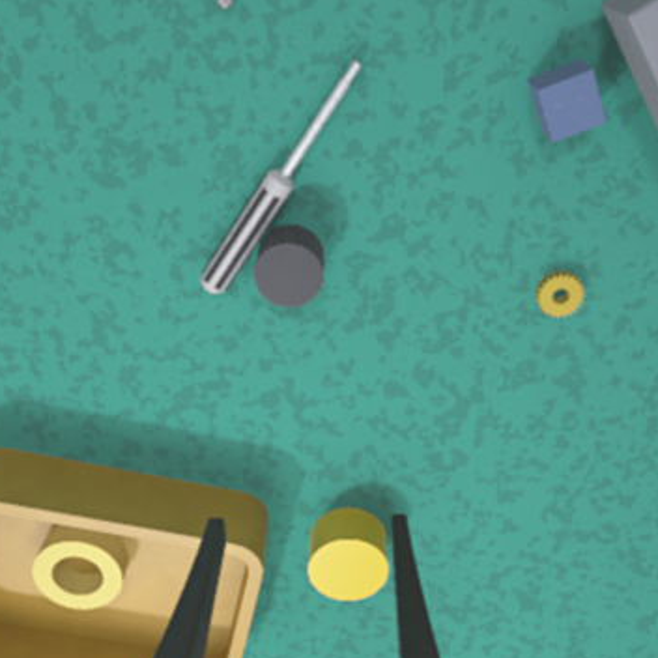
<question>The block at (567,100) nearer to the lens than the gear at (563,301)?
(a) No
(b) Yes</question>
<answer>(b) Yes</answer>
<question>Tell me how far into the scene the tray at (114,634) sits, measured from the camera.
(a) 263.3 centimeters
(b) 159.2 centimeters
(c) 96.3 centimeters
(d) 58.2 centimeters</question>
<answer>(d) 58.2 centimeters</answer>
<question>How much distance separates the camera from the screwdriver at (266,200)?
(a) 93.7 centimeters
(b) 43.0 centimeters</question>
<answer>(b) 43.0 centimeters</answer>
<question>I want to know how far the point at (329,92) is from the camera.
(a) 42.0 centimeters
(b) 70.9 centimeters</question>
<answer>(a) 42.0 centimeters</answer>
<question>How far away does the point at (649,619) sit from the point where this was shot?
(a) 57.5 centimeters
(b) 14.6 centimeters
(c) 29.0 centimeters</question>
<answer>(a) 57.5 centimeters</answer>
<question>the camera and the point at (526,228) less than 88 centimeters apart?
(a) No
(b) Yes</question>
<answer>(b) Yes</answer>
